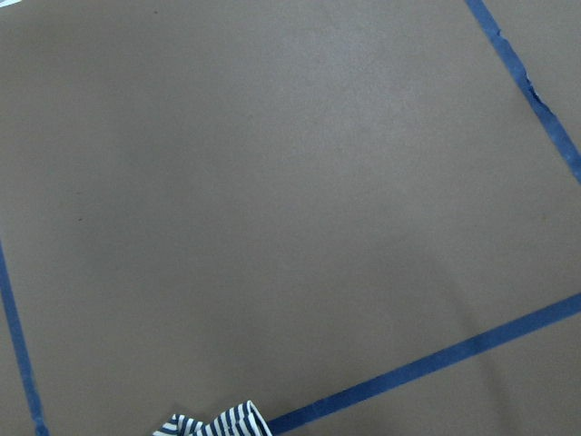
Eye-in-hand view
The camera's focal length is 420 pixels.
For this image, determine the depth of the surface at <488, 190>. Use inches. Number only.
10.5
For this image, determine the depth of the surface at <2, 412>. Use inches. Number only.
11.7
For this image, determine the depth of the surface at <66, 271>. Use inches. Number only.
12.3
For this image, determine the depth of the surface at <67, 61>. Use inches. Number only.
13.8
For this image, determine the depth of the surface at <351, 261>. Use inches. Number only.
10.8
